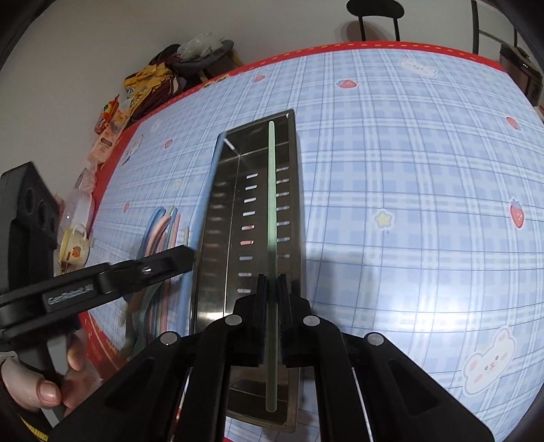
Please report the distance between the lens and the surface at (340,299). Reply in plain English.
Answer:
About 0.154 meters.
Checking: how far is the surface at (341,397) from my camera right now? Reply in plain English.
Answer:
Roughly 0.039 meters.
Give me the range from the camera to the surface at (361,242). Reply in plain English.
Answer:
About 0.162 meters from the camera.
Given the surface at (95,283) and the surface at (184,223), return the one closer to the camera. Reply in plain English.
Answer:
That's the surface at (95,283).
